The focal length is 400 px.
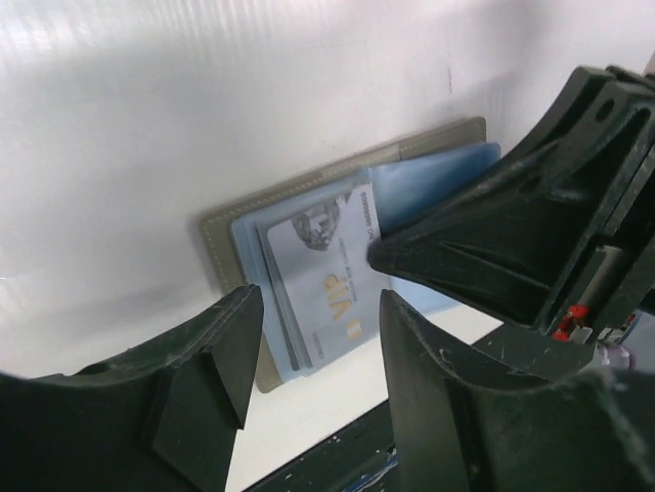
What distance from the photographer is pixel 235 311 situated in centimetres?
11.5

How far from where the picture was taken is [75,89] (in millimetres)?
124

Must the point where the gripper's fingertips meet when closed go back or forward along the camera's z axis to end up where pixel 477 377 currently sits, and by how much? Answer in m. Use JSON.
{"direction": "back", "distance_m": 0.081}

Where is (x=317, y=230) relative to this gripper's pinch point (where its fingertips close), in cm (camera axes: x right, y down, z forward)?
(-0.2, -2.5, 3.0)

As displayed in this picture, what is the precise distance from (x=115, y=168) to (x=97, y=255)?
0.03 m

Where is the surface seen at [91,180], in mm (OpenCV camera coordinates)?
(-82, -23, 135)

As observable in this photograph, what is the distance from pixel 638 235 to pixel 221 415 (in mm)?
156

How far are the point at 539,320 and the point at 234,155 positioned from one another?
0.473ft

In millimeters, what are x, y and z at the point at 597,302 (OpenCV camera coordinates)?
(105, 21, 157)

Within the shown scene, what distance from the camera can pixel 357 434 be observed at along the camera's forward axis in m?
0.27

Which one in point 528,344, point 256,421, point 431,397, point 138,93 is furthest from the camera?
point 528,344

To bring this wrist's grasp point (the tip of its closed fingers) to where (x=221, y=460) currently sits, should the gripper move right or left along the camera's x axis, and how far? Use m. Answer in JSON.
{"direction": "left", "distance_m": 0.024}

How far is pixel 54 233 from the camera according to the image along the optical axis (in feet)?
0.44

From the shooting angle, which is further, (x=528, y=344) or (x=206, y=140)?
(x=528, y=344)

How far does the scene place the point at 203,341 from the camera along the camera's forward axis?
0.09 meters

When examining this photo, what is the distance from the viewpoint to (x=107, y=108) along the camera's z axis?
0.427 ft

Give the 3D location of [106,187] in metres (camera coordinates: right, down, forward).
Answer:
(-0.078, -0.022, 0.138)

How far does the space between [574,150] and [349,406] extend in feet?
0.62

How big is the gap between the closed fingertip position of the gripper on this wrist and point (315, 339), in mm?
59

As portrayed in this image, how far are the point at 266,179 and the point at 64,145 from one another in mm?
71

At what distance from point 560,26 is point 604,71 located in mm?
94

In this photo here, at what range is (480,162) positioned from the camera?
208mm

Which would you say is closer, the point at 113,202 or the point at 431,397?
the point at 431,397

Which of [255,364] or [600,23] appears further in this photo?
[600,23]

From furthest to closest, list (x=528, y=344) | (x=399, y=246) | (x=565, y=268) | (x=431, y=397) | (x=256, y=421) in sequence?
(x=528, y=344)
(x=256, y=421)
(x=399, y=246)
(x=565, y=268)
(x=431, y=397)

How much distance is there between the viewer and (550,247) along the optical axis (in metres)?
0.16

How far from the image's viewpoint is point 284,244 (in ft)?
0.57
